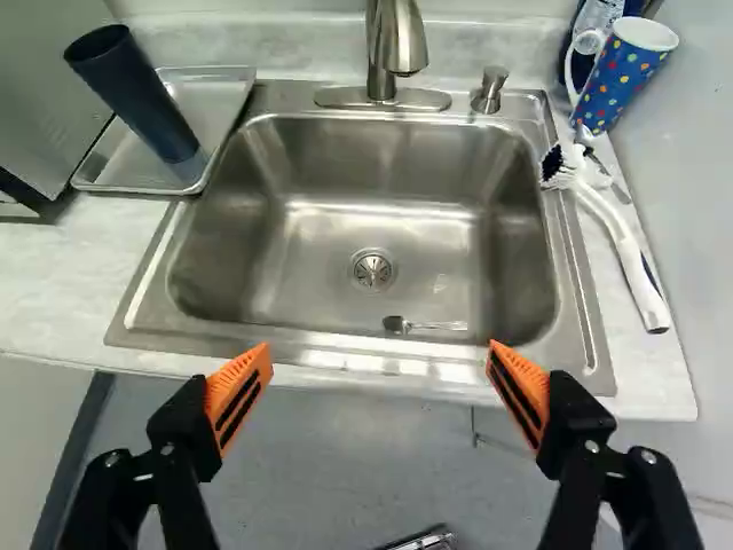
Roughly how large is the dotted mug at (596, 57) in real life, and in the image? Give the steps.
True size ≈ 12.4 cm
Edges: (573, 38), (638, 91)
Size in pixels = √((638 - 573)² + (91 - 38)²) = 84 px
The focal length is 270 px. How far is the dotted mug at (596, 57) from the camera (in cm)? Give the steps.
Distance = focal length · true size / size in pixels = 270 · 12.4 / 84 = 39.9 cm
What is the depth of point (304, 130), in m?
0.535
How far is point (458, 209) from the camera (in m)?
0.643
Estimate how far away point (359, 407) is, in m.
1.115
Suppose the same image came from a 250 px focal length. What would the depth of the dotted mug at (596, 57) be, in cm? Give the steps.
Distance = focal length · true size / size in pixels = 250 · 12.4 / 84 = 36.9 cm
